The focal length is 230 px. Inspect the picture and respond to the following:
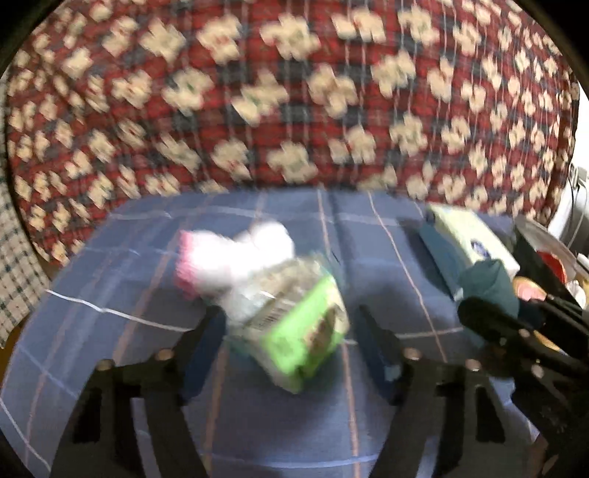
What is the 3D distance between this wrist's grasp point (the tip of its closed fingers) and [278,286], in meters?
0.038

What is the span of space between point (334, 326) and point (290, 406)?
0.198ft

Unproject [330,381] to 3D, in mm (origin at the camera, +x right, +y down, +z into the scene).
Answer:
(29, 88, 133)

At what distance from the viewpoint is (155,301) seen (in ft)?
0.588

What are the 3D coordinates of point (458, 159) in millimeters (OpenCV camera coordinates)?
(329, -179, 315)

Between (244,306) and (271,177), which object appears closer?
(244,306)

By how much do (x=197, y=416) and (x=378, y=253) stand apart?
0.774ft

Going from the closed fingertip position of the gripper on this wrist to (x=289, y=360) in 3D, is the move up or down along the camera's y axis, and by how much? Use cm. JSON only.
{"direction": "down", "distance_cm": 2.6}

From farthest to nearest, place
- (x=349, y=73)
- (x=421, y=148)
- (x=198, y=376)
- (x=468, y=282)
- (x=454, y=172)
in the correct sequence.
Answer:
(x=454, y=172), (x=421, y=148), (x=349, y=73), (x=468, y=282), (x=198, y=376)

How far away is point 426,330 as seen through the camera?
16.2cm

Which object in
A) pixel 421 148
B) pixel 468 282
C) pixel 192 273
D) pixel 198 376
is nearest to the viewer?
pixel 198 376

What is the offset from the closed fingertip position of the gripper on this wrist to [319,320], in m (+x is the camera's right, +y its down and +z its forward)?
(0.019, 0.007, 0.000)

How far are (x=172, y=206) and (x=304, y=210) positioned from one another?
212mm

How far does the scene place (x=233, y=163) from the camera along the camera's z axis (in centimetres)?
33.2

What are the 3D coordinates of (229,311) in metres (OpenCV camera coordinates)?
(-0.041, 0.042, 0.150)

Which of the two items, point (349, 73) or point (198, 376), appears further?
point (349, 73)

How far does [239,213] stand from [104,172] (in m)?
0.340

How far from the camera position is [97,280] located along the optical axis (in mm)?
188

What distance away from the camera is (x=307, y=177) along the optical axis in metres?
0.350

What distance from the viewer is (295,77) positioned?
23.7cm

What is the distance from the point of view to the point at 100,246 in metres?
0.238

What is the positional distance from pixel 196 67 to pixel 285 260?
0.294 metres

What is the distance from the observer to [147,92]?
22.7 centimetres

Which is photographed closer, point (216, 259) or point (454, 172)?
point (216, 259)

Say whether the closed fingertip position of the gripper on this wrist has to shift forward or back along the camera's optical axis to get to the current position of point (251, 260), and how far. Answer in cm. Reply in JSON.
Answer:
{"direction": "forward", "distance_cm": 4.3}

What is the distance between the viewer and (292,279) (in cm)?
17.2

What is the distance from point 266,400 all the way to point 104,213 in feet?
1.696
